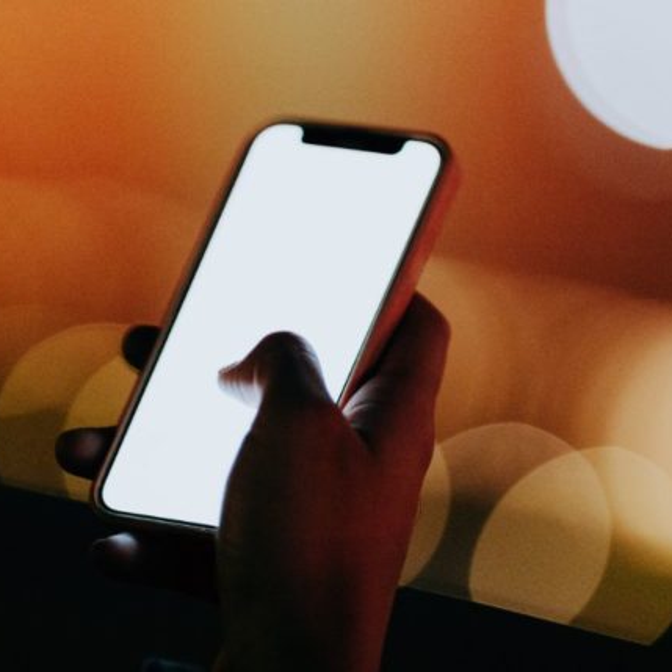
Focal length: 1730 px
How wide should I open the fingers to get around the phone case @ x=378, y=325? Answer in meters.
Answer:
0.074 meters
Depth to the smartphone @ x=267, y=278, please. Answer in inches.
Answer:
23.1 inches
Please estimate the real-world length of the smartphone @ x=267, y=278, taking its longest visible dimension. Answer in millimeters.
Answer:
159 millimeters
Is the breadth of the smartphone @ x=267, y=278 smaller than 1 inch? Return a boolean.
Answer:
false
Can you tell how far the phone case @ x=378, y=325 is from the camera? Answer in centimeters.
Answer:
55.0 centimeters
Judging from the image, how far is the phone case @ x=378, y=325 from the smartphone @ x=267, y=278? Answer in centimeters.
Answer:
5.3 centimeters
